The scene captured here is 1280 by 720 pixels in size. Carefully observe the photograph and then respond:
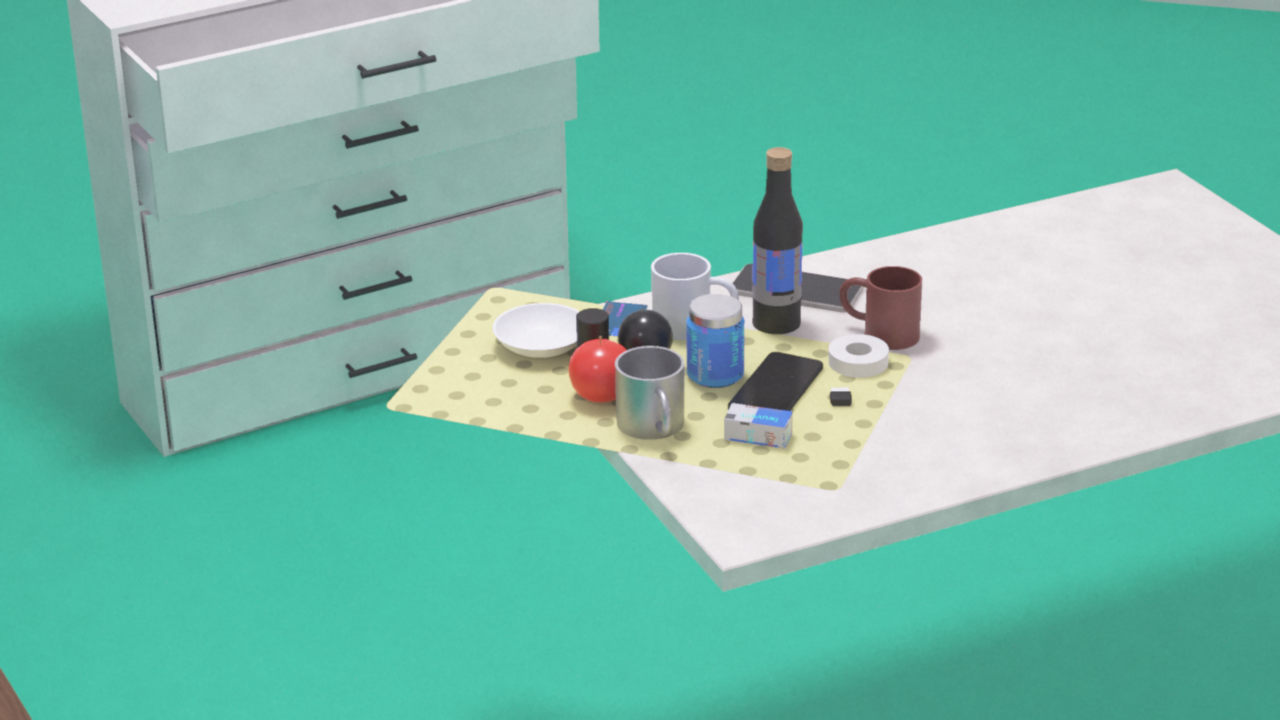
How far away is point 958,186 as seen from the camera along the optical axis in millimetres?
4829

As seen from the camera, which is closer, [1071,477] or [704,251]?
[1071,477]

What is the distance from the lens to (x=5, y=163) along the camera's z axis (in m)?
4.971

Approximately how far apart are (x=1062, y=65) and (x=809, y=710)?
2.291 m

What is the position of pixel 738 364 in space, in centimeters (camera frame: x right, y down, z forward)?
(11.6, 0.5, 298.2)

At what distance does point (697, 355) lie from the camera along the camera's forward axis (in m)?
2.971

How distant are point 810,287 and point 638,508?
2.551 feet

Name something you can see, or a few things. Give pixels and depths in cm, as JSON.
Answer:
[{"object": "phone", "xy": [778, 381], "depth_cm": 298.6}, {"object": "jar", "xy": [715, 341], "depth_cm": 295.3}]

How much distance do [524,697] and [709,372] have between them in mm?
701

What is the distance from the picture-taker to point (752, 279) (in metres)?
3.211

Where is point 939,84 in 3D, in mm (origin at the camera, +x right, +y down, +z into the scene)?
(621, -571, 5250)

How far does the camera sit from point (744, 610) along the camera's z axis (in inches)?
142.91

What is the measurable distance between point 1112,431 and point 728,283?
1.639 ft

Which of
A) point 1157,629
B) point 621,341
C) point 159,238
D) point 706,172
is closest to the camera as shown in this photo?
point 621,341

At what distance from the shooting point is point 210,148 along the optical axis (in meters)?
3.739

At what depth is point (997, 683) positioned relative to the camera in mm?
3473

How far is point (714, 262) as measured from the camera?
4.569m

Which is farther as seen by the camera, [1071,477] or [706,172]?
[706,172]
